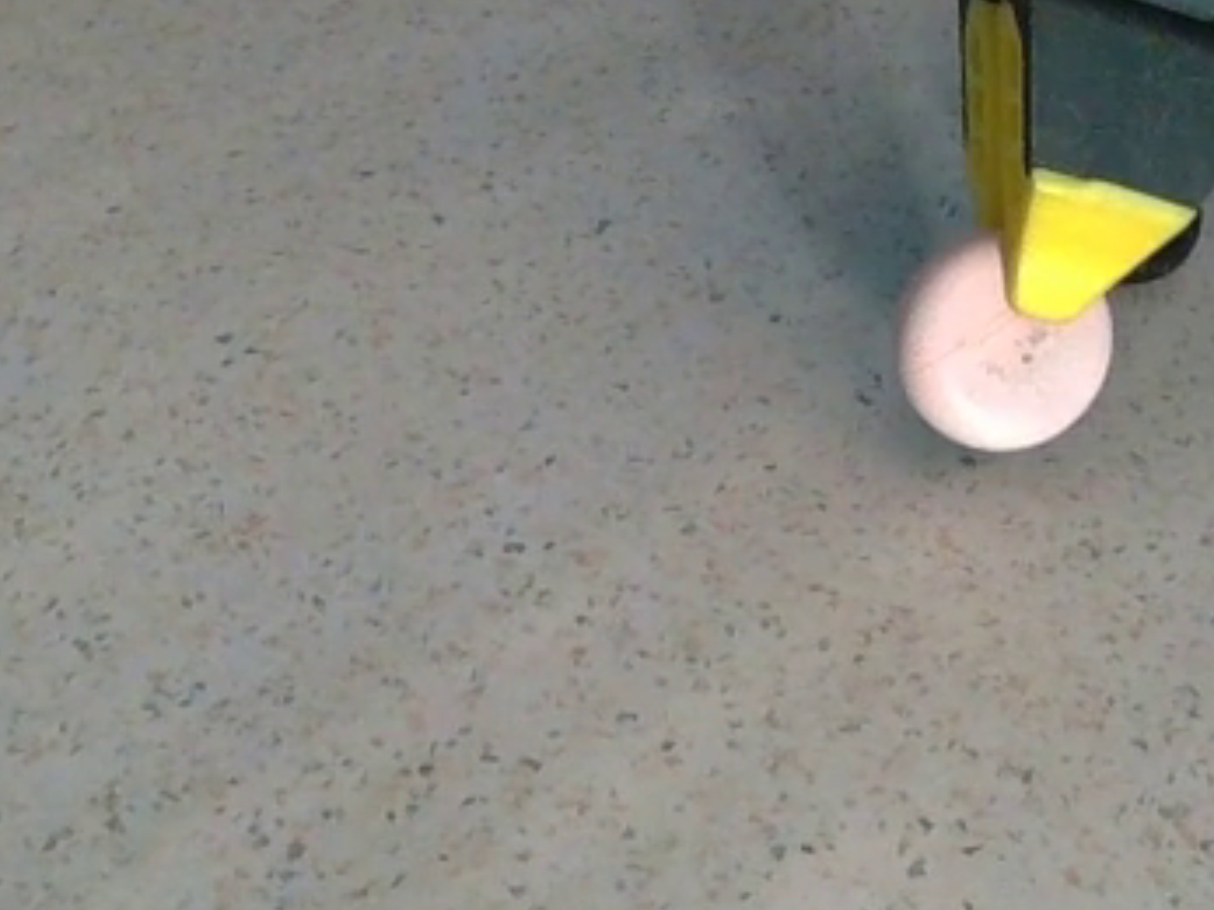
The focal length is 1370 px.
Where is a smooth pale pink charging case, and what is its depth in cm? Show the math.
Location: (991, 376)
Edges: (904, 297), (1090, 408)
Size in the image = sqrt((1090 - 904)^2 + (408 - 297)^2) = 217 px
True size: about 4.9 cm
Depth = focal length * true size / size in the image = 1370 * 4.9 / 217 = 30.9 cm
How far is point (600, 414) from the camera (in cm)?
34.0
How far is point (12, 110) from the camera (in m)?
0.420
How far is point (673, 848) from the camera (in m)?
0.262
